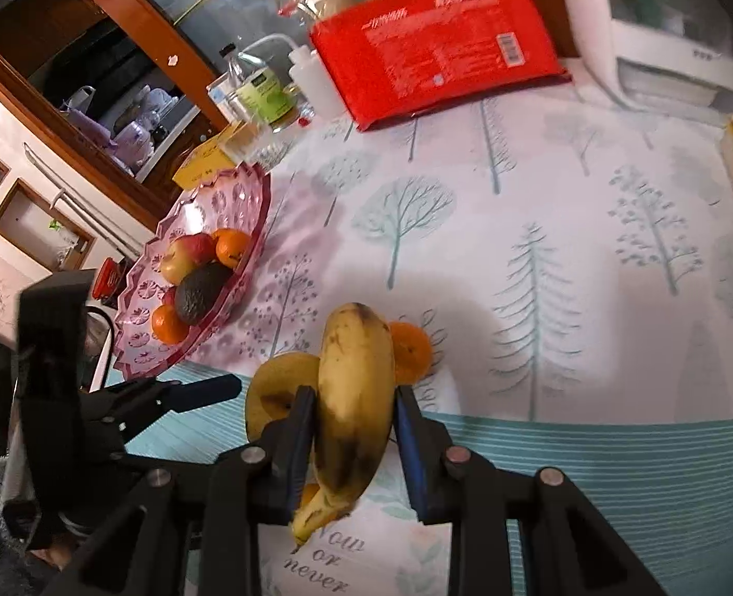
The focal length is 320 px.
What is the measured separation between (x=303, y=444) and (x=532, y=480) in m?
0.07

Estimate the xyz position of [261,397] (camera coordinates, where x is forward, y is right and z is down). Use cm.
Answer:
(17.4, -6.2, 5.8)

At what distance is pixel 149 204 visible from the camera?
107.1 centimetres

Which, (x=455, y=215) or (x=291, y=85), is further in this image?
(x=291, y=85)

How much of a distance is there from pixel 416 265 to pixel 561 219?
0.12 m

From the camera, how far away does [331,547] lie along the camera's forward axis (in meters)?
0.17

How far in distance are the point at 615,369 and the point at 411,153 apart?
28.2 cm

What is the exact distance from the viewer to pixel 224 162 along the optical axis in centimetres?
50.9

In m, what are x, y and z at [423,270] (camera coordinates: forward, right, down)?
(0.243, 0.044, -0.022)

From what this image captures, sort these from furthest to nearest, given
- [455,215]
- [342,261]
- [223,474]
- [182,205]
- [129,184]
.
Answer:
[129,184] → [182,205] → [342,261] → [455,215] → [223,474]

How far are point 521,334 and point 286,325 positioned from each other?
0.19m

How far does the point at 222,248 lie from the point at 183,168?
42.1 cm

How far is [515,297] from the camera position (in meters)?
0.20

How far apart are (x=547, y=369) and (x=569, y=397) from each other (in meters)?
0.02

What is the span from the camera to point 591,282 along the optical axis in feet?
0.59

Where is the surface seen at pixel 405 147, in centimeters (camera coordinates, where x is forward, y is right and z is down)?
(32.9, 4.5, -16.9)

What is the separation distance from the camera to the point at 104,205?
3.464 ft

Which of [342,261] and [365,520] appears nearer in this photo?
[365,520]

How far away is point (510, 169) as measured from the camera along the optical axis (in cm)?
25.4

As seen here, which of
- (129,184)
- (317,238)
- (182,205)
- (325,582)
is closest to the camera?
(325,582)

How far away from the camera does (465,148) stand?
29.1 centimetres

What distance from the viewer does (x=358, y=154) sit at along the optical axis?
0.36 meters

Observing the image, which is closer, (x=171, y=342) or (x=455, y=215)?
(x=455, y=215)
